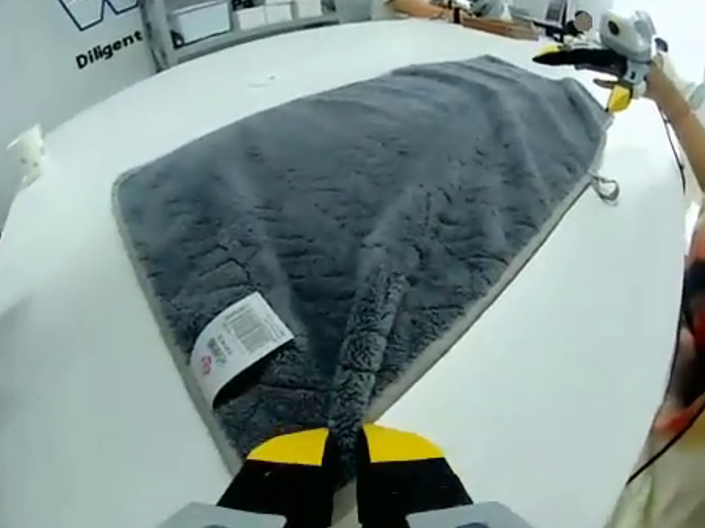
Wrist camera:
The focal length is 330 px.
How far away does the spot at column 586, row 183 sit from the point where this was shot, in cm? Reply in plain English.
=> Seen from the camera, the spot at column 586, row 183 lies at a depth of 24.8 cm.
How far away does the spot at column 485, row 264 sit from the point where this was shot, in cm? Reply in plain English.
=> Seen from the camera, the spot at column 485, row 264 lies at a depth of 17.7 cm.
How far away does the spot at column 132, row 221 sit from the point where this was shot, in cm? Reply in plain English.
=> Seen from the camera, the spot at column 132, row 221 lies at a depth of 22.4 cm.
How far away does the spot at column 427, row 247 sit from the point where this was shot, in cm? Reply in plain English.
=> Seen from the camera, the spot at column 427, row 247 lies at a depth of 18.4 cm.
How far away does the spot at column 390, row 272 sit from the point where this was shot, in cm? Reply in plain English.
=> Seen from the camera, the spot at column 390, row 272 lies at a depth of 17.0 cm.
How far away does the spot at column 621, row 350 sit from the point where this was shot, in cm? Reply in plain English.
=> Seen from the camera, the spot at column 621, row 350 lies at a depth of 13.7 cm.
